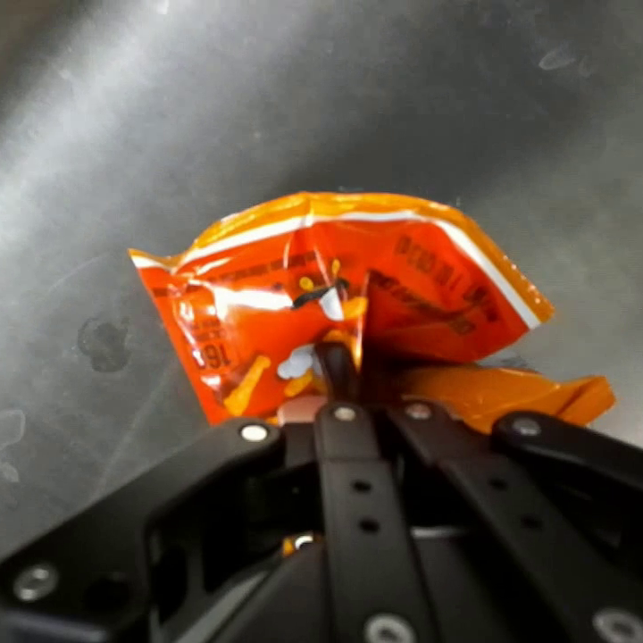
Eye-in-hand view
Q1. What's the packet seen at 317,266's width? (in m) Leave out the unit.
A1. 0.039

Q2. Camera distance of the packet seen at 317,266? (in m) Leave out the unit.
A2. 0.149

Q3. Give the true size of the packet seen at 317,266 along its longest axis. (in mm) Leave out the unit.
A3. 81

